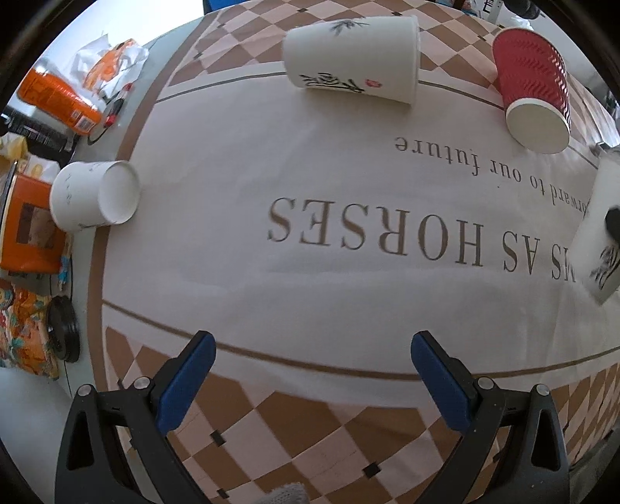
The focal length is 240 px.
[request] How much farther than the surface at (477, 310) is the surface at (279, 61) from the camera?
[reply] Roughly 40 mm farther from the camera.
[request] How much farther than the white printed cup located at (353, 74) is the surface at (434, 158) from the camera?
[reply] Roughly 25 mm farther from the camera.
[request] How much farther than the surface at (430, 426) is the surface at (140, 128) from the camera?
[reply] Roughly 63 mm farther from the camera.
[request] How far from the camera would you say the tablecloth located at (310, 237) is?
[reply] Approximately 145 mm.
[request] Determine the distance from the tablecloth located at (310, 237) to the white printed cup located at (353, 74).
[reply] ~111 mm
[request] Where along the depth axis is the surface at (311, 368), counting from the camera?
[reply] Roughly 138 mm.
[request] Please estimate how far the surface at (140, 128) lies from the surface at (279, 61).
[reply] Around 168 mm.
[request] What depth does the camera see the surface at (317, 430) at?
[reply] Roughly 133 mm.
